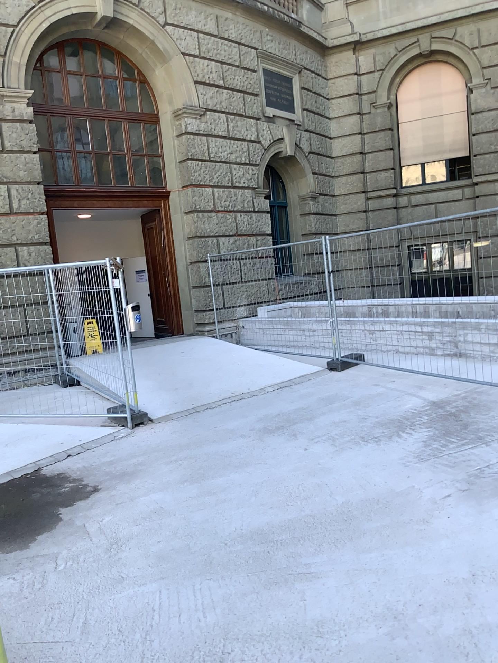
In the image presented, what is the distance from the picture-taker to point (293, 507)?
3781 millimetres

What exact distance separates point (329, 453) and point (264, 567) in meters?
1.83

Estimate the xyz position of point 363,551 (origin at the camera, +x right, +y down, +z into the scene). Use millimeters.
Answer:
(645, 1275, 3086)

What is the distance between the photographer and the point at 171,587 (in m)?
2.96

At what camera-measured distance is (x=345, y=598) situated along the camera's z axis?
8.79 ft

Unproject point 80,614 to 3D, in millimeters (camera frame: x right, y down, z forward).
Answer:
(-861, 1492, 2836)

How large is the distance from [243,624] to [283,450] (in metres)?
2.45

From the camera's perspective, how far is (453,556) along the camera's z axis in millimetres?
2934

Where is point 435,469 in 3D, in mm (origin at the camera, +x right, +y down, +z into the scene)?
(1400, 1079, 4109)

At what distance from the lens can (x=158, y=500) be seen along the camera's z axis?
4.19 m

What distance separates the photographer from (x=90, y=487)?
4.60 m

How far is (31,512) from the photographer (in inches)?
167

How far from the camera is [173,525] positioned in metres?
3.72

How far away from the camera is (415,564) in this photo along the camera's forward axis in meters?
2.90
